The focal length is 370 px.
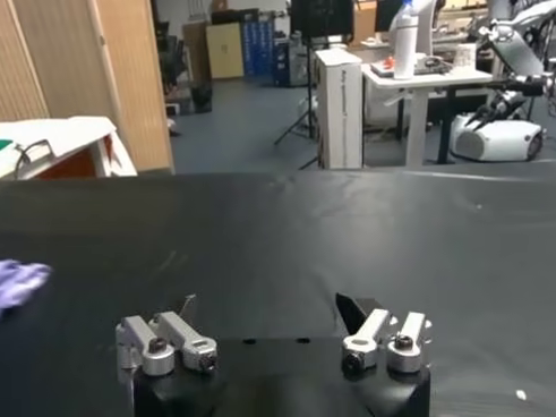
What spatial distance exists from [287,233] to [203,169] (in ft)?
8.665

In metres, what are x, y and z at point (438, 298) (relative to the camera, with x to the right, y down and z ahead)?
(0.142, 0.080, 0.340)

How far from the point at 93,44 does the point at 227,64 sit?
577.9 centimetres

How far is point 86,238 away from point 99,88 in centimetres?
194.8

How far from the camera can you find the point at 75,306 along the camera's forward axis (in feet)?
1.172

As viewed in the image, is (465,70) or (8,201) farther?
(465,70)

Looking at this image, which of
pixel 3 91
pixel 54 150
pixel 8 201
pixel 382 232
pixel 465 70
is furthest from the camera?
pixel 3 91

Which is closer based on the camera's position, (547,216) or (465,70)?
(547,216)

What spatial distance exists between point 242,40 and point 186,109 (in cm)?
301.0

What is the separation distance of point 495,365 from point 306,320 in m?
0.141

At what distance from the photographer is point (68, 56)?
204.7 centimetres

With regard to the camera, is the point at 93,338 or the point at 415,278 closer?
the point at 93,338

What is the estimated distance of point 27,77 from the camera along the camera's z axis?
210.3cm

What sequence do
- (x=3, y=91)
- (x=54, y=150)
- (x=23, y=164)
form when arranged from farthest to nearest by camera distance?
1. (x=3, y=91)
2. (x=54, y=150)
3. (x=23, y=164)

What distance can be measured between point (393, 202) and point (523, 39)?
2.555 metres

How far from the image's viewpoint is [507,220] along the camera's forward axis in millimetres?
451

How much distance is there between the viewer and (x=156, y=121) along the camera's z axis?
2583 millimetres

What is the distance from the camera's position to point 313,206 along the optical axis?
1.691 ft

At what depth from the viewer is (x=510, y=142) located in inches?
99.63

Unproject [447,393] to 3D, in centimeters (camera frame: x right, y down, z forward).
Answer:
(11.4, 12.5, 25.7)

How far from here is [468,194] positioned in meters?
0.515

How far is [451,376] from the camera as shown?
26.8 centimetres

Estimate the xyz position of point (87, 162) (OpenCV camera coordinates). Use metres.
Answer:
(-0.683, -0.165, 1.289)
